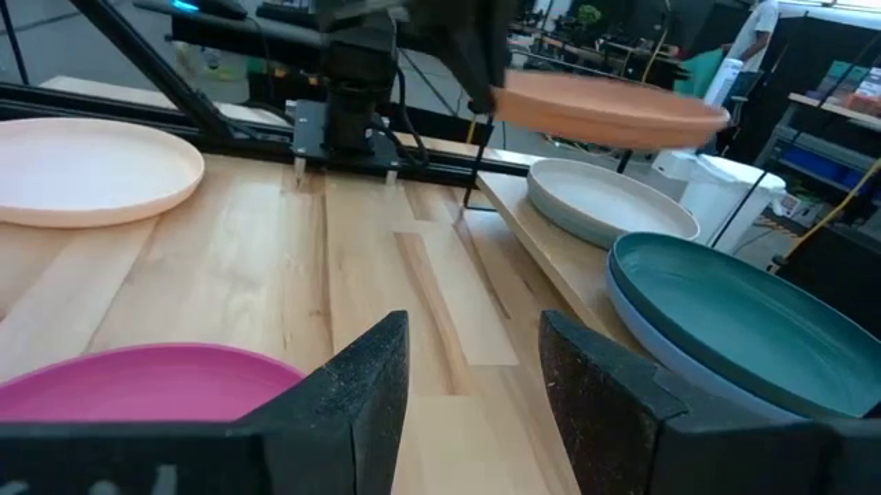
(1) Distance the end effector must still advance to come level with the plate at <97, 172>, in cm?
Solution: Around 29.0 cm forward.
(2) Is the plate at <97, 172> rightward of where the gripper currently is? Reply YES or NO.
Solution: NO
